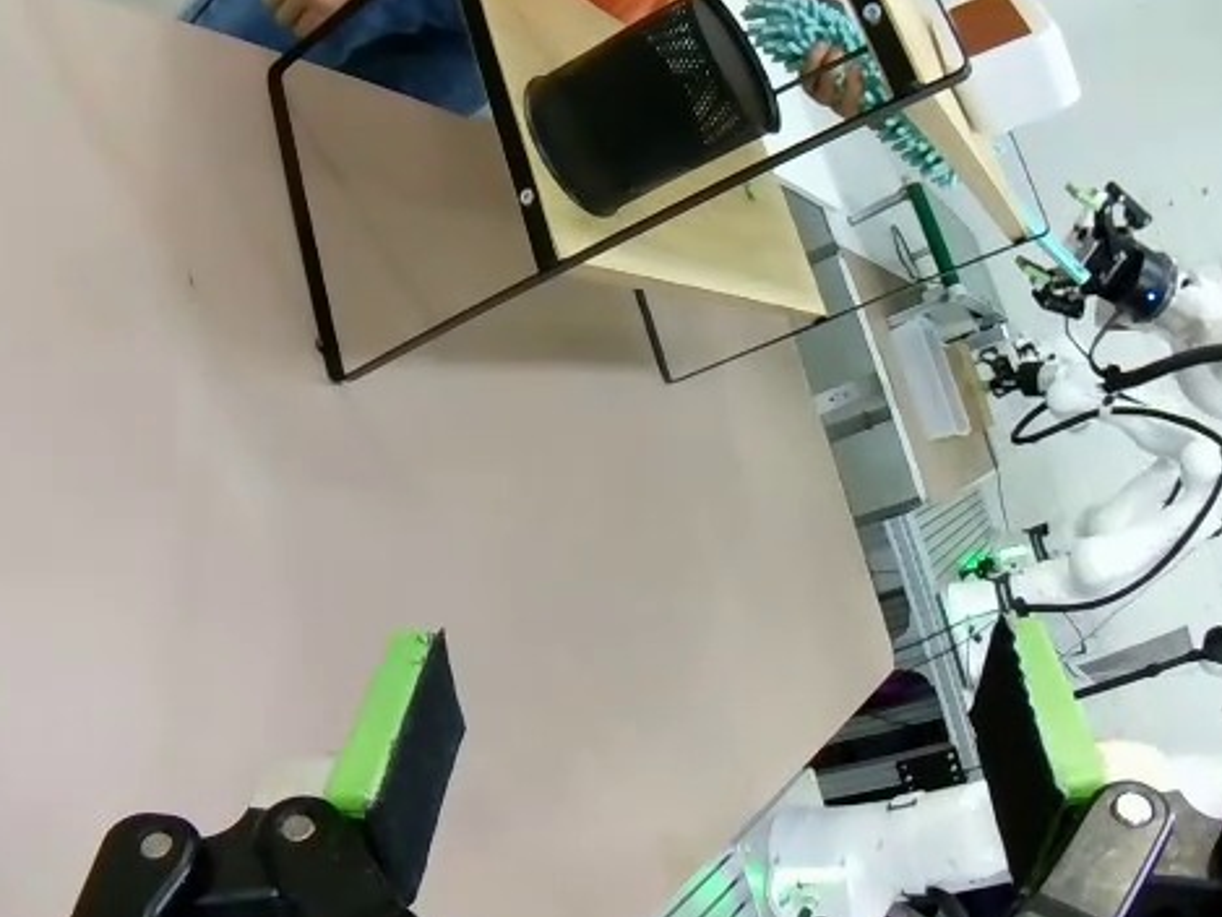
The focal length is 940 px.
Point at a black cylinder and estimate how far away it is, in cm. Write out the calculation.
Location: (673, 92)
Edges: (542, 158), (755, 48)
Apparent size = √((755 - 542)² + (158 - 48)²) = 240 px
Physical size ≈ 11.0 cm
Distance = focal length × physical size / apparent size = 940 × 11.0 / 240 = 43.1 cm
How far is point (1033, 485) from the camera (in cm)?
267.8
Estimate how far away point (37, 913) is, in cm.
27.8
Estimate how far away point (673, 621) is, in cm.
80.7
